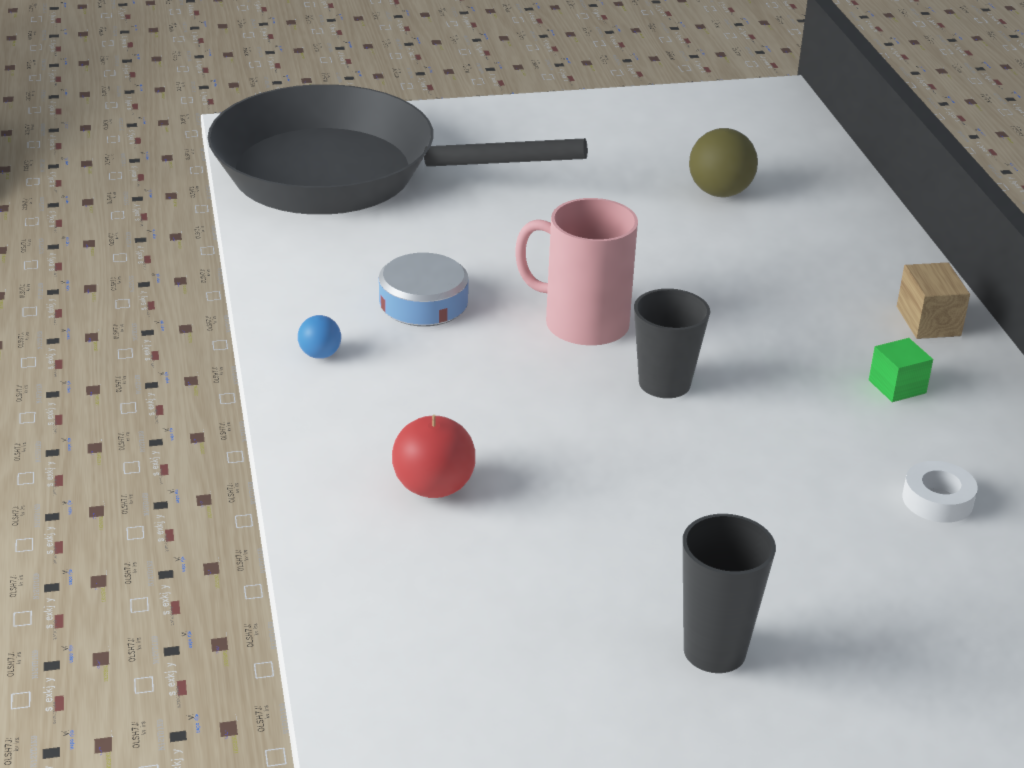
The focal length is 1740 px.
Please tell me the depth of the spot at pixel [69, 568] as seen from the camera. Approximately 2.68 meters.
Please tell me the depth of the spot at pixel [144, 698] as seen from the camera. Approximately 2.46 meters.
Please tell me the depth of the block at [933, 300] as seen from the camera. Approximately 1.63 meters.
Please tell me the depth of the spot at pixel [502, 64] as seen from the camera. Approximately 4.22 meters.
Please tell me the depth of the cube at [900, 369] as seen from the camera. Approximately 1.54 meters.
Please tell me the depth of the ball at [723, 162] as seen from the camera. Approximately 1.82 meters.
